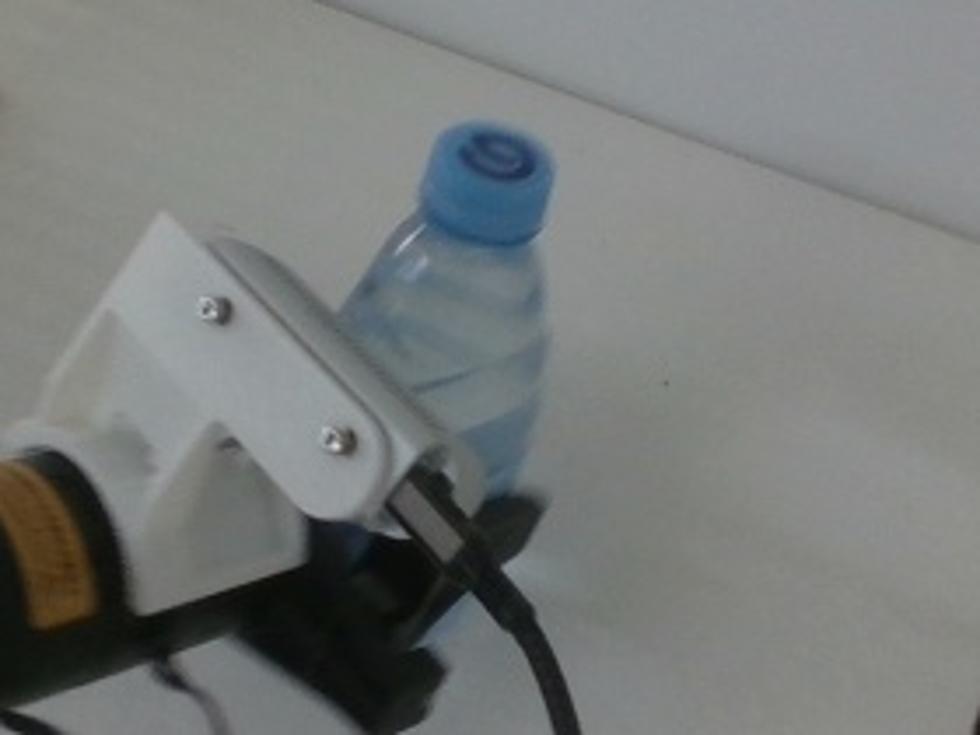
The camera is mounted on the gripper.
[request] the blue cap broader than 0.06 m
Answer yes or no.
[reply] no
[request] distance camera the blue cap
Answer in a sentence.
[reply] The blue cap appears at a camera distance of 0.360 m.
